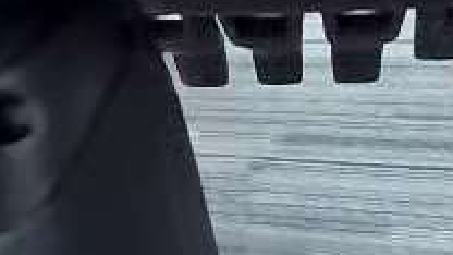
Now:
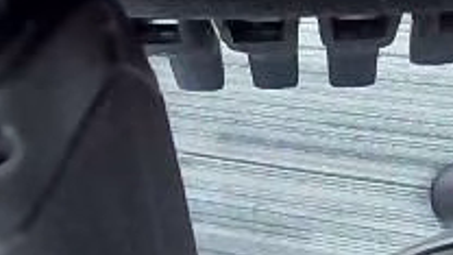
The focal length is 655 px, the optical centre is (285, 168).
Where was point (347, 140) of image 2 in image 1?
[418, 131]
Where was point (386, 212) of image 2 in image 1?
out of view
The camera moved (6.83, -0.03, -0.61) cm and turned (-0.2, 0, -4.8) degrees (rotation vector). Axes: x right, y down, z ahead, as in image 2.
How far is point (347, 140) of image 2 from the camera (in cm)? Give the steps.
Match in image 1: (418, 131)
Lens distortion: small
Without the rotation = (418, 131) rotated by (0.2, 0, 4.8) degrees = (421, 140)
Parallax in x = 421 − 347 = 74 px
Pixels from centre = 421 − 285 = 136 px
Depth = (focal length × move right − pixels from centre × move ahead) / parallax = (655 × 6.83 − 136 × (-0.61)) / 74 = (4473.65 − (-82.96)) / 74 = 4556.61 / 74 = 61.6 cm
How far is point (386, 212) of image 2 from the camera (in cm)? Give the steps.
Match in image 1: out of view, so can't triangulate
Depth by eye ≈ 59.5 cm
